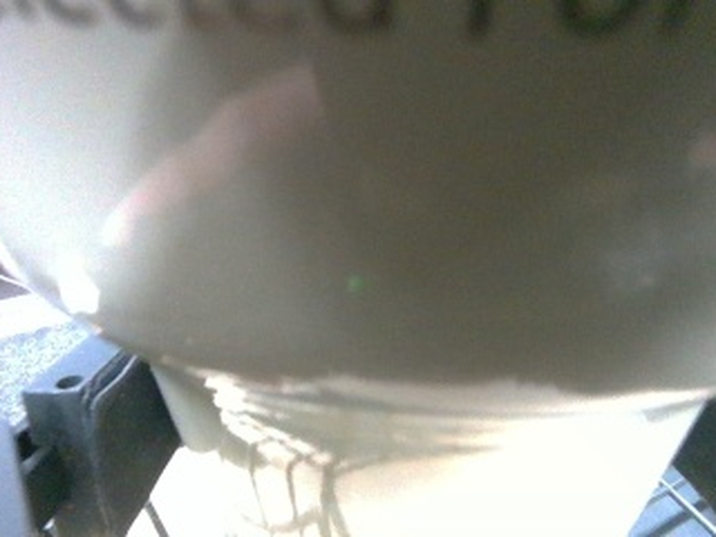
1. Estimate the camera's range to the spot at pixel column 79, row 462.
6.8 centimeters
2. Please report the distance between the lens and the spot at pixel column 128, row 403.
7.2 centimeters
3. What is the depth value of the spot at pixel column 101, row 477?
6.9 centimeters
4. Need depth of the spot at pixel column 25, row 316 from the camera.
135.0 centimeters
5. From where this photo was taken, how far away is the spot at pixel column 139, row 437?
7.6 centimeters
6. Who's closer to the camera, the spot at pixel column 3, row 298 or the spot at pixel column 162, row 453?
The spot at pixel column 162, row 453
7. Any idea how far the spot at pixel column 79, row 462 is from the spot at pixel column 162, row 453?
1.6 centimeters
